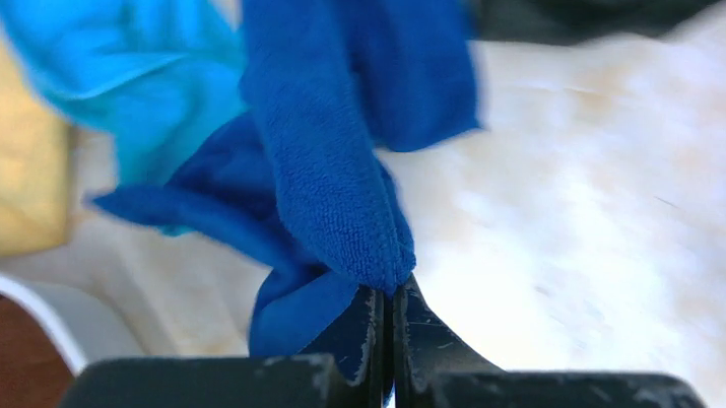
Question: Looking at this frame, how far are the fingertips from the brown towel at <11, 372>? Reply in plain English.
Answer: The brown towel at <11, 372> is 267 mm away.

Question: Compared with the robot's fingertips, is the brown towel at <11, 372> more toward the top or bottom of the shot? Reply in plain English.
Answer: The brown towel at <11, 372> is nearer the bottom of the shot than the robot's fingertips.

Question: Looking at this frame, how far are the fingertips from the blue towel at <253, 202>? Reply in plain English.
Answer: The blue towel at <253, 202> is 163 mm away.

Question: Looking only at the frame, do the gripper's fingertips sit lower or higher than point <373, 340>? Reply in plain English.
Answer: In the frame, the gripper's fingertips appear higher than point <373, 340>.

